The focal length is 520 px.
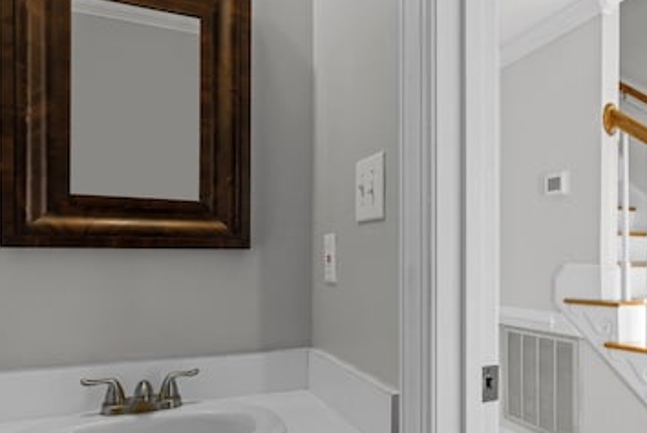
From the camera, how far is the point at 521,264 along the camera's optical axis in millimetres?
2907

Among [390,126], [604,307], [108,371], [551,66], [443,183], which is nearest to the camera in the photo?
[443,183]

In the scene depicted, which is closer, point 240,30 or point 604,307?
point 240,30

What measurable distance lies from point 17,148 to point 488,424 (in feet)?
3.62

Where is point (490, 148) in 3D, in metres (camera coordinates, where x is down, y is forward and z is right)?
(-0.11, 0.82, 0.27)

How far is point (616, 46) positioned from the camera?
2.54 metres

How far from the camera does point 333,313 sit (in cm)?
121

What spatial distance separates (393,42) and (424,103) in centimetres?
19

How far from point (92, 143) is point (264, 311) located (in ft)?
1.83

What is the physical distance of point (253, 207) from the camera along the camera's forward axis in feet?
4.47

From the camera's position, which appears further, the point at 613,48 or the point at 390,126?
the point at 613,48

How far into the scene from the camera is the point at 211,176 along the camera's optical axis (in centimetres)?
131

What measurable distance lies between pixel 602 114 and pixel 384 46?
1.98 metres

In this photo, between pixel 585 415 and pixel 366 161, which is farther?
pixel 585 415

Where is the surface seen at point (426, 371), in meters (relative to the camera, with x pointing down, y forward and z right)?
(0.24, 0.77, 0.16)

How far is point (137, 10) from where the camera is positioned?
4.29 feet

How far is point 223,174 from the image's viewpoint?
1317 mm

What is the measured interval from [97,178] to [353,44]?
0.65 metres

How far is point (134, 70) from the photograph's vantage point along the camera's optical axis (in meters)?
1.29

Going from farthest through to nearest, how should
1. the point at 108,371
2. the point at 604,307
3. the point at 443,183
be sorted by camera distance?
1. the point at 604,307
2. the point at 108,371
3. the point at 443,183

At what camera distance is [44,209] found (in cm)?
119

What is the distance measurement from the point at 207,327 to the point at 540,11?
2484 mm

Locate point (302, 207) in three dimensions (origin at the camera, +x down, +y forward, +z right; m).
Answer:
(-0.02, 1.39, -0.05)
